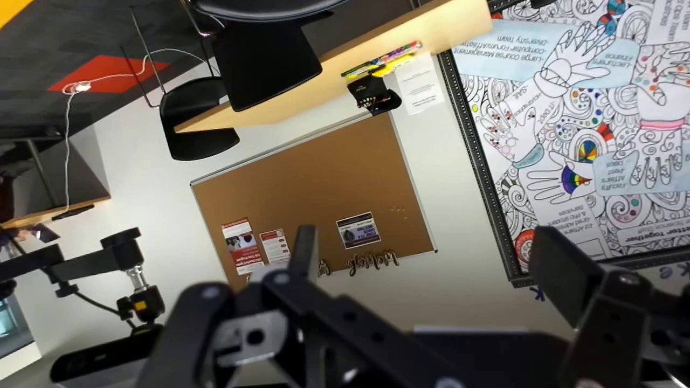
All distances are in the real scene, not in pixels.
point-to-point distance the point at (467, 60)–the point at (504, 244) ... 107 centimeters
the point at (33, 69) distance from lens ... 227 centimeters
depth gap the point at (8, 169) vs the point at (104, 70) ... 74 centimeters
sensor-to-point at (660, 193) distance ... 201 centimeters
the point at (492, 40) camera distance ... 216 centimeters
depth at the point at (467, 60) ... 222 centimeters
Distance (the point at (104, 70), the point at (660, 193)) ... 332 centimeters
